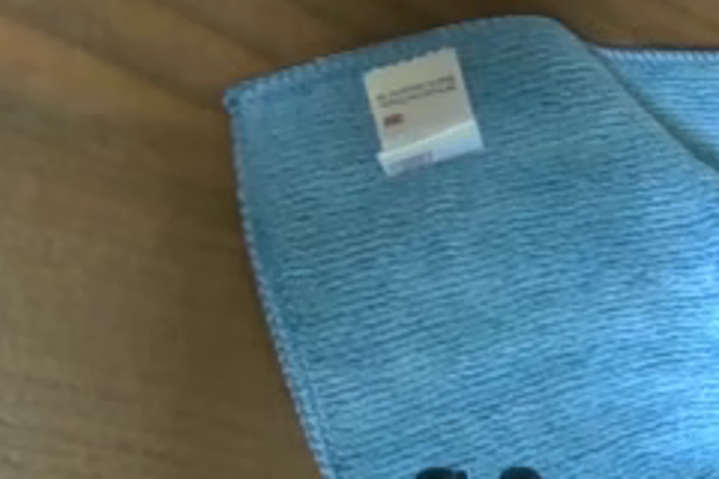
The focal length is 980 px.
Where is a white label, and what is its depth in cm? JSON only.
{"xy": [420, 100], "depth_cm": 20.8}
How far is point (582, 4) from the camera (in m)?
0.235
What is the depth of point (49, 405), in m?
0.177
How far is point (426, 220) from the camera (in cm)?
20.4
